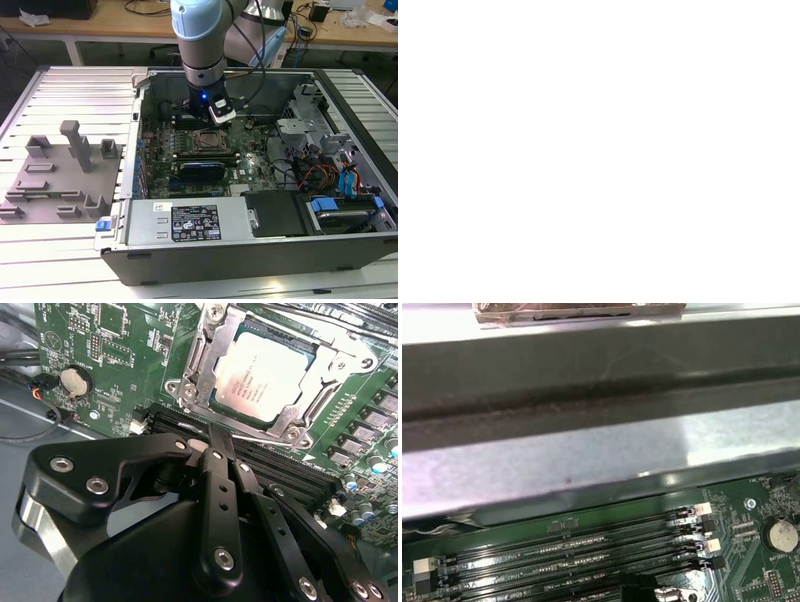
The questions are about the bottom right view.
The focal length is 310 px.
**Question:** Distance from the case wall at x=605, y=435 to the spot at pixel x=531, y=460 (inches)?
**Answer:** 0.3 inches

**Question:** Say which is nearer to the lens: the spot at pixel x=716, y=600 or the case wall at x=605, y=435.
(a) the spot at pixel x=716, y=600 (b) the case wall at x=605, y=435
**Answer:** b

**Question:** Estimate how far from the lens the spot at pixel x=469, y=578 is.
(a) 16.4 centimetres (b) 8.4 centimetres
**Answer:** a

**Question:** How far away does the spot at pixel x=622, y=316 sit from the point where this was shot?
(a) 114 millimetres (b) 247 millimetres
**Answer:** b

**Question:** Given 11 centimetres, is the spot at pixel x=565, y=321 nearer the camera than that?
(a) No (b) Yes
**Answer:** a

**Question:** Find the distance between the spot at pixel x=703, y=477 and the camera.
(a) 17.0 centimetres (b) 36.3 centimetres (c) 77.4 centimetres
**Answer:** a

